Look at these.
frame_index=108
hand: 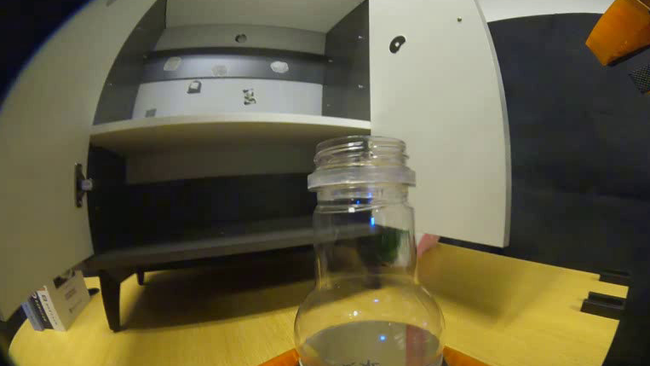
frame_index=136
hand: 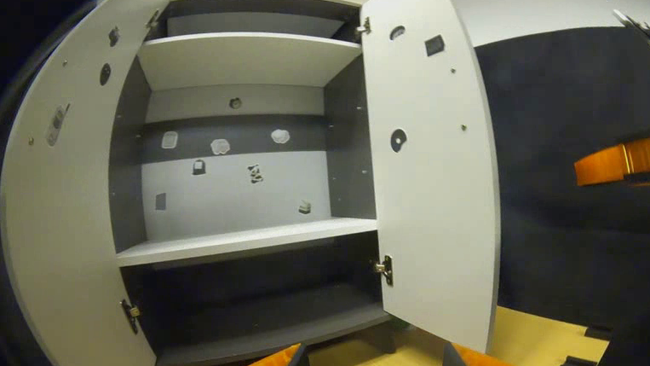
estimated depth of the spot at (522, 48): 851 millimetres.
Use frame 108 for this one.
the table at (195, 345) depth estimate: 271 millimetres.
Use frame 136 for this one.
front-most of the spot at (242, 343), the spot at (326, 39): The spot at (242, 343).
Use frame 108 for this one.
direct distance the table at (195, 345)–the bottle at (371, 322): 326 millimetres.
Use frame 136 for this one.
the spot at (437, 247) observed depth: 340 millimetres.
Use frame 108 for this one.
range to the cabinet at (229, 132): 439 millimetres.
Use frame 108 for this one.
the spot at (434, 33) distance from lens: 319 millimetres.
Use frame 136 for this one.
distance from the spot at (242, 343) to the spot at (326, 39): 699 millimetres.
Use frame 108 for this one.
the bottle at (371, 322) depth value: 80 millimetres.
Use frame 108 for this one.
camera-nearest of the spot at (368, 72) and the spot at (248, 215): The spot at (368, 72).
